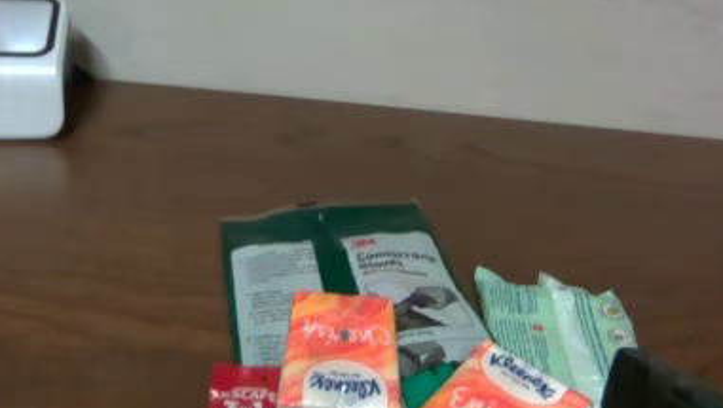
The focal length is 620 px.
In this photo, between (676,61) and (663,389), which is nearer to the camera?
(663,389)

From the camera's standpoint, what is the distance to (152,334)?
320mm

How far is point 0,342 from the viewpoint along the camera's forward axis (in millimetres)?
296

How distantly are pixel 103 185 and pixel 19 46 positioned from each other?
142 millimetres

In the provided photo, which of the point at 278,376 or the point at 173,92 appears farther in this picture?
the point at 173,92

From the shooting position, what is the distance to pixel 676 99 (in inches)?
25.53

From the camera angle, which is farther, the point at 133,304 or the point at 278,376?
the point at 133,304

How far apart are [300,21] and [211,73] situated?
103 millimetres

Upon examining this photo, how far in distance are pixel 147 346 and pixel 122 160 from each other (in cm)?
20.1

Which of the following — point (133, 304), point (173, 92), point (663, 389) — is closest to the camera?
point (663, 389)

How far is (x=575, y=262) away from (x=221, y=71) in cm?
36.5

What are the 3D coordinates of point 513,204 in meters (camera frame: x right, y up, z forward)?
(0.116, 0.000, 0.500)

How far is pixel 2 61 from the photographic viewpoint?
1.430 feet

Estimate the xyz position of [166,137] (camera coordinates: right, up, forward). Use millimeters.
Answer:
(-166, 56, 504)

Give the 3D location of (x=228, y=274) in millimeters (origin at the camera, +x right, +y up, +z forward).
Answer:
(-81, -42, 366)

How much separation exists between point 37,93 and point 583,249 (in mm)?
424

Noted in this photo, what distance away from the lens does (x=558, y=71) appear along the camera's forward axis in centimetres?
62.2

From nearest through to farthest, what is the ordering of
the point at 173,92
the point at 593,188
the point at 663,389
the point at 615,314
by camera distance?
the point at 663,389
the point at 615,314
the point at 593,188
the point at 173,92

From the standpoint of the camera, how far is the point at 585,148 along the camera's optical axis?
0.610 m

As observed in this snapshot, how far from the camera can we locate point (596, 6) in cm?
59.1

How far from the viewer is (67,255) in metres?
0.360

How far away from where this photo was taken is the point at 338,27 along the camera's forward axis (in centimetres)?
58.1

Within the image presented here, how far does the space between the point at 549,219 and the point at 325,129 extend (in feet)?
0.675
